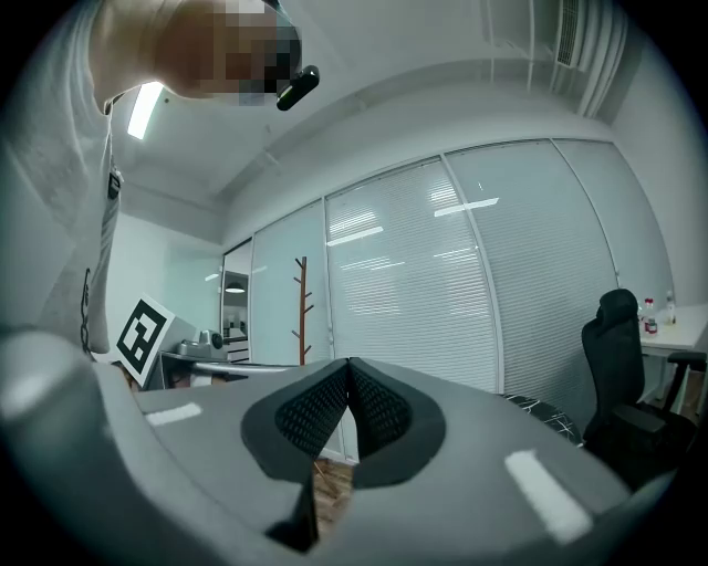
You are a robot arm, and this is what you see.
- the spot at pixel <268, 358> depth estimate (metres): 1.59
- the spot at pixel <337, 276> depth estimate (metres): 1.34
- the spot at pixel <239, 269> depth estimate (metres): 2.29
- the spot at pixel <470, 301> depth estimate (metres): 0.89
- the spot at pixel <429, 143> depth estimate (metres): 1.11
- the spot at pixel <397, 260> depth estimate (metres): 1.14
- depth at the spot at pixel <250, 178> (metres): 2.38
- real distance the spot at pixel <470, 301> to the spot at pixel <239, 269> (metres): 2.87
